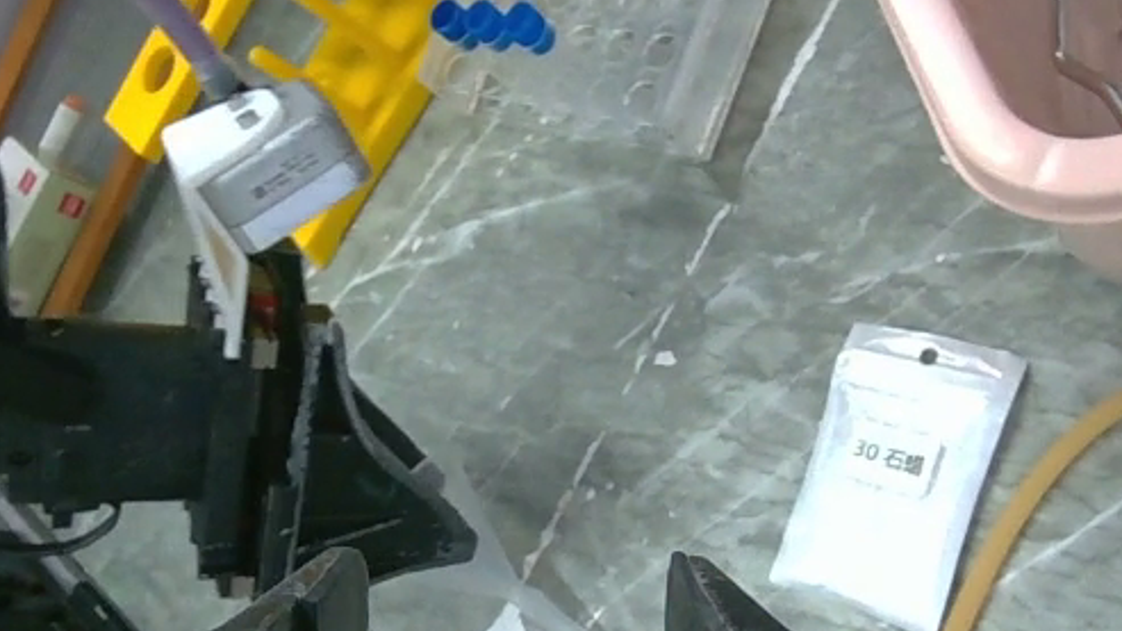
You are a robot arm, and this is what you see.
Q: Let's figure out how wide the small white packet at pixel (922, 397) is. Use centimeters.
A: Roughly 5.6 centimeters.
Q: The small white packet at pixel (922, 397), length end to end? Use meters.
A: Roughly 0.092 meters at its longest.
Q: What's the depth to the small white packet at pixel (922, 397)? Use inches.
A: 12.8 inches, roughly.
